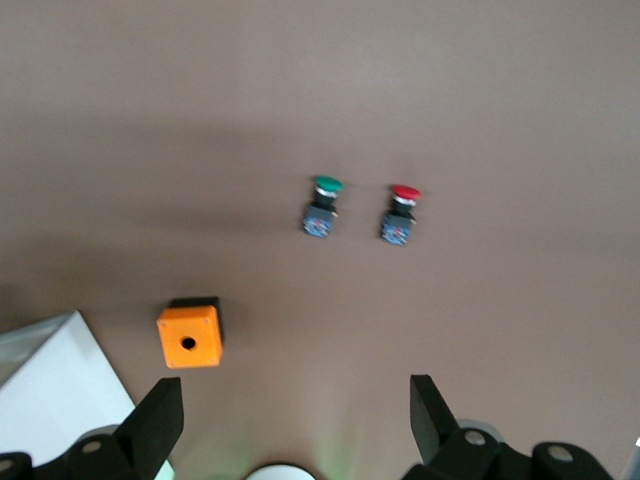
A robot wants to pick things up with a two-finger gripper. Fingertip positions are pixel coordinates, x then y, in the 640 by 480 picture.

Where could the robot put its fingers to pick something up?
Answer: [[379, 208], [418, 218]]

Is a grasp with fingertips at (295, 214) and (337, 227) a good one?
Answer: Yes

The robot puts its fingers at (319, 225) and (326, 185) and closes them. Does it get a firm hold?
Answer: No

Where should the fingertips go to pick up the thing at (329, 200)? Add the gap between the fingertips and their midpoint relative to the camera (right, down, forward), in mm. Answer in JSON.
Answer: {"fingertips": [[302, 199], [342, 211]], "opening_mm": 58, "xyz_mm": [0, -50, 537]}

